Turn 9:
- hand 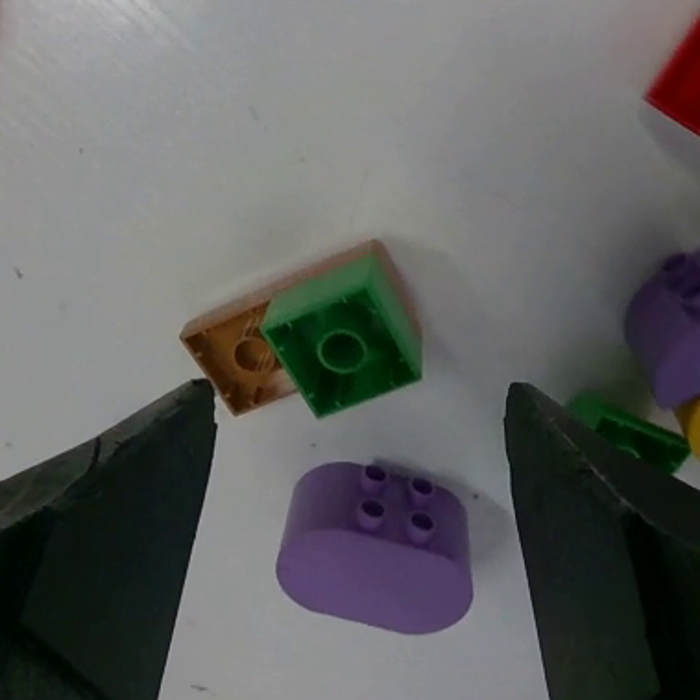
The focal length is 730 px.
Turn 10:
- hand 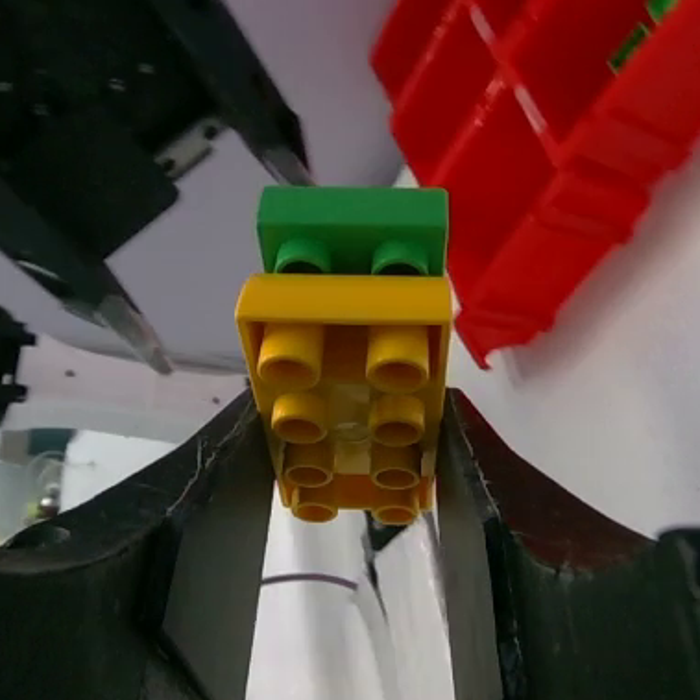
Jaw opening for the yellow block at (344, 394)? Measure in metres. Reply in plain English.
The span of the yellow block at (344, 394) from edge to edge is 0.031 metres.

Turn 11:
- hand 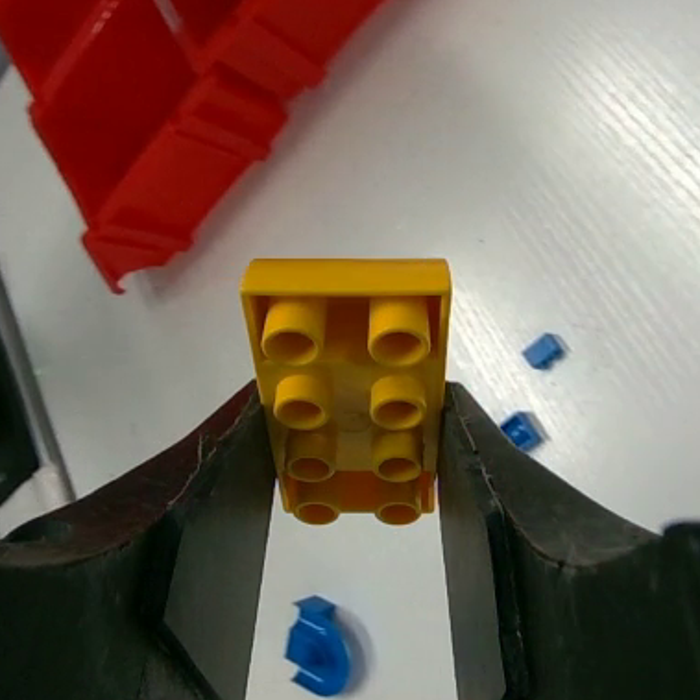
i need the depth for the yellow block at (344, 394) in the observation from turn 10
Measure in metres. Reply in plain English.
The photo places the yellow block at (344, 394) in the observation from turn 10 at a depth of 0.122 metres.

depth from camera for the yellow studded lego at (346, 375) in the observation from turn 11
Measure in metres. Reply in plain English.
The camera sees the yellow studded lego at (346, 375) in the observation from turn 11 at a depth of 0.119 metres.

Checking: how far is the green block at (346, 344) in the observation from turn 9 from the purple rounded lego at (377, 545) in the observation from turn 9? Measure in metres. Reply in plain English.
The real-world distance between the green block at (346, 344) in the observation from turn 9 and the purple rounded lego at (377, 545) in the observation from turn 9 is approximately 0.068 metres.

